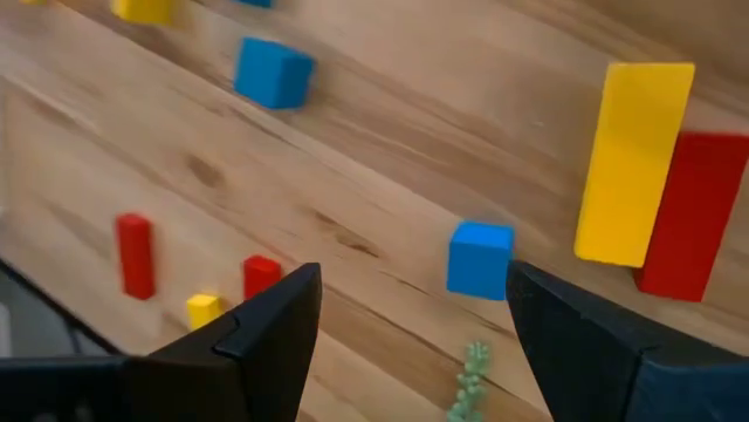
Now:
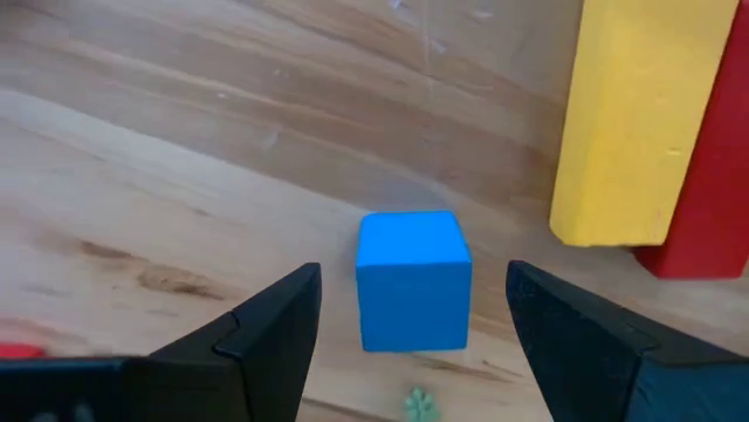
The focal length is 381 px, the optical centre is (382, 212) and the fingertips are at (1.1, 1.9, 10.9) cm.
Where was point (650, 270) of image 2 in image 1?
[637, 285]
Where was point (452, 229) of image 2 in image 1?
[508, 235]
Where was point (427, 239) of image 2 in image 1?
[491, 237]
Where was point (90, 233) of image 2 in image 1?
[321, 208]
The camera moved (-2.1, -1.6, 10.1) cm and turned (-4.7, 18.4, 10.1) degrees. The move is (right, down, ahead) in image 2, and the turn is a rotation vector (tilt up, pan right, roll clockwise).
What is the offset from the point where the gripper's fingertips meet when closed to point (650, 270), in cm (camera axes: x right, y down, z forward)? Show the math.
In image 1: (637, 285)
Lens distortion: small
With the camera's turn undone = (637, 285) rotated by (4.7, -18.4, -10.1) degrees = (491, 216)
Disparity in x = 491 - 650 = -159 px
Pixels from centre = 491 - 382 = 109 px
Depth = (focal length * move right - pixels from centre * move ahead) / disparity = (381 * (-2.1) - 109 * 10.1) / (-159) = (-800.1 - 1100.9) / (-159) = -1901 / (-159) = 12.0 cm
Right of the camera = (x - centre x) * depth / focal length = (650 - 382) * 12.0 / 381 = 8.4 cm
Down from the camera = (y - centre y) * depth / focal length = (270 - 212) * 12.0 / 381 = 1.8 cm
From the fingertips = (right, down, depth) - fingertips = (8.4, 1.8, 12.0) - (1.1, 1.9, 10.9) = (7.3, -0.1, 1.1) cm
If I closed now, would that point be between the fingertips? no
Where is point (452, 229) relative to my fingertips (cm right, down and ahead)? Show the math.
In image 1: (508, 235)
Lens distortion: small
With the camera's turn undone = (508, 235) rotated by (4.7, -18.4, -10.1) degrees = (381, 192)
Disparity in x = 381 - 452 = -71 px
Pixels from centre = 381 - 382 = -1 px
Depth = (focal length * move right - pixels from centre * move ahead) / disparity = (381 * (-2.1) - (-1) * 10.1) / (-71) = (-800.1 - (-10.1)) / (-71) = -790 / (-71) = 11.1 cm
Right of the camera = (x - centre x) * depth / focal length = (452 - 382) * 11.1 / 381 = 2.0 cm
Down from the camera = (y - centre y) * depth / focal length = (229 - 212) * 11.1 / 381 = 0.5 cm
From the fingertips = (right, down, depth) - fingertips = (2.0, 0.5, 11.1) - (1.1, 1.9, 10.9) = (0.9, -1.4, 0.2) cm
If I closed now, would that point be between the fingertips? maybe
